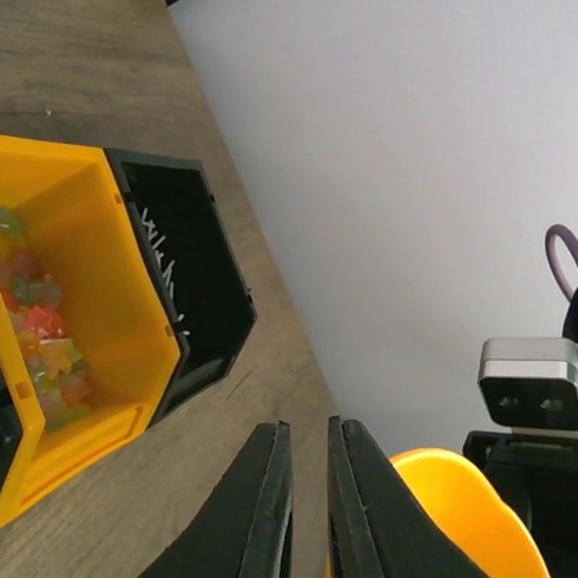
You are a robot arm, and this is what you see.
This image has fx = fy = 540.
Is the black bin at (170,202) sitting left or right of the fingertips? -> Should be left.
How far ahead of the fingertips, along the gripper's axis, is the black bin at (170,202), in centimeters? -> Still 35.9 cm.
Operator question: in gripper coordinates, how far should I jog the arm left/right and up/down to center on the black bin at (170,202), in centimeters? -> The sideways and vertical offset from the gripper's axis to the black bin at (170,202) is 11.5 cm to the left and 7.8 cm down.
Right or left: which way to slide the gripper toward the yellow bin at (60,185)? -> Left, no doubt.
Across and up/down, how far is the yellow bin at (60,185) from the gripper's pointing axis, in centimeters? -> You'd move 15.6 cm to the left and 3.1 cm down.
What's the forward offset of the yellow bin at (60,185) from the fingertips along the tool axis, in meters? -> 0.254 m along the approach axis.
